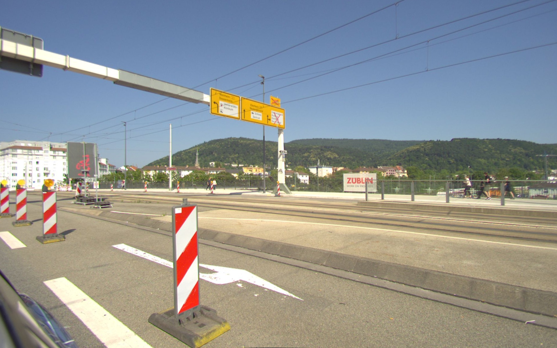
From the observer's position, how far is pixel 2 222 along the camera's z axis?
9909 mm

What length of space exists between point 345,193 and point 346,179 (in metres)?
1.41

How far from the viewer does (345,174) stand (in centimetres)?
2920

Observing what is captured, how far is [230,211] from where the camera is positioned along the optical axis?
1120 cm

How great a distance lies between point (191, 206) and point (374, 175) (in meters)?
19.2

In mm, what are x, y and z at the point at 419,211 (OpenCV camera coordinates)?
(5600, 1442, 11184)

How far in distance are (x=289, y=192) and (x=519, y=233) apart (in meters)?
22.5

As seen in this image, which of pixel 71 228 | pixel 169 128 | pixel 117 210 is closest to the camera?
pixel 71 228

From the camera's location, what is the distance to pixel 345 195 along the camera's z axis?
27199 millimetres

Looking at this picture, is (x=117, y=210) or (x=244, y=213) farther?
(x=117, y=210)

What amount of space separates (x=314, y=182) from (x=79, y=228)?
25.4m

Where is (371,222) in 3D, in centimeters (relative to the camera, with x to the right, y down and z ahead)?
(274, 136, 815)

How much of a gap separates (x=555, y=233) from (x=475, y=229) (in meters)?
1.57

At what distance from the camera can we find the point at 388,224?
7.81 m

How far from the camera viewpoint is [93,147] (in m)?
17.1

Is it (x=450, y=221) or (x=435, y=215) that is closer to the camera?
(x=450, y=221)

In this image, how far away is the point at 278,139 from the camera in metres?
29.3

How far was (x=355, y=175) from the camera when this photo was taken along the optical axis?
28538 mm

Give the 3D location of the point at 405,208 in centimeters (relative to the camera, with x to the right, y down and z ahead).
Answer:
(540, 143, 1189)

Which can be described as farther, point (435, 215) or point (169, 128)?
point (169, 128)

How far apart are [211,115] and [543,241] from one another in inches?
797

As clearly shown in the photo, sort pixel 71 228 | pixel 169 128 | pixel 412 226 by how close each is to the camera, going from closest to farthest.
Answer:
pixel 412 226, pixel 71 228, pixel 169 128

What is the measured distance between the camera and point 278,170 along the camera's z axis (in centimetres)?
2927
